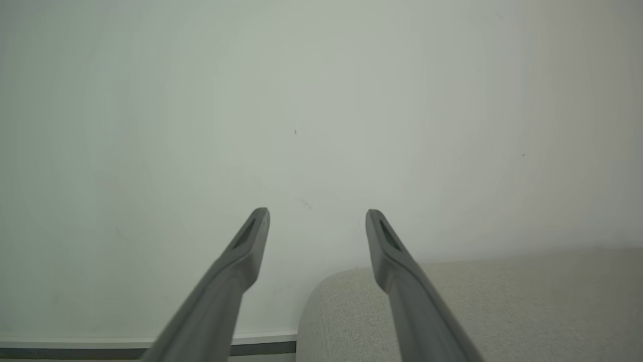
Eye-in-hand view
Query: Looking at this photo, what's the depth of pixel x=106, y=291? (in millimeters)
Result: ~599 millimeters
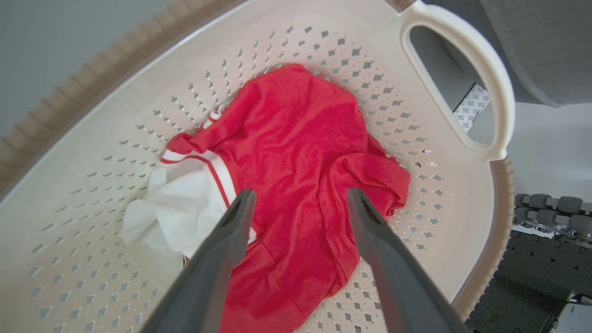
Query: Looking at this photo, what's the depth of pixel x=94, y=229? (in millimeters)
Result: ~163 millimeters
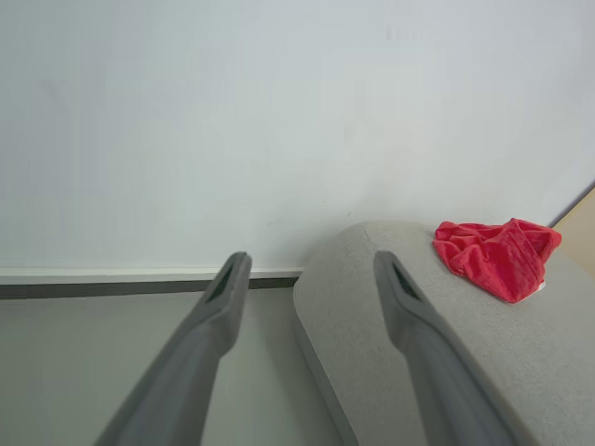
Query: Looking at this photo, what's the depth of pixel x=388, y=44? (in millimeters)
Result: ~496 millimeters
